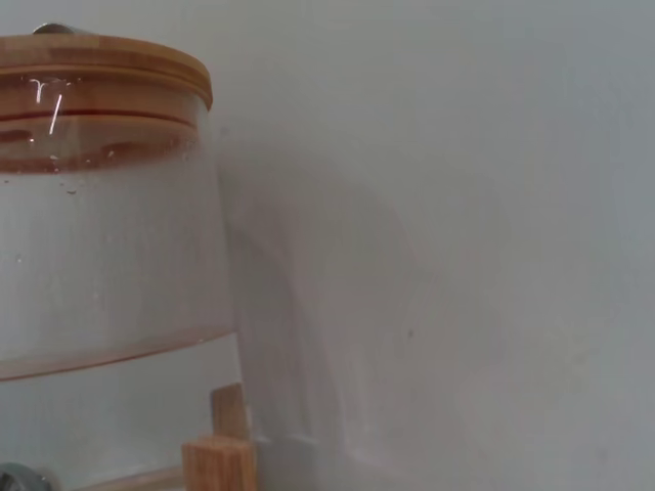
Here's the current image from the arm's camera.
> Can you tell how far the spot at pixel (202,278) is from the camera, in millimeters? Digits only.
307
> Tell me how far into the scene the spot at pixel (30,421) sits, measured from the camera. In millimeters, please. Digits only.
264
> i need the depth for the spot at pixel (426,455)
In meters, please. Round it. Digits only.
0.38
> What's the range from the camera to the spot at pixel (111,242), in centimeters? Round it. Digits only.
28
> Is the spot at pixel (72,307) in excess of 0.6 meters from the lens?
No.
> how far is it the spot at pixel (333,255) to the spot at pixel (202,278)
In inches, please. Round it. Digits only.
4
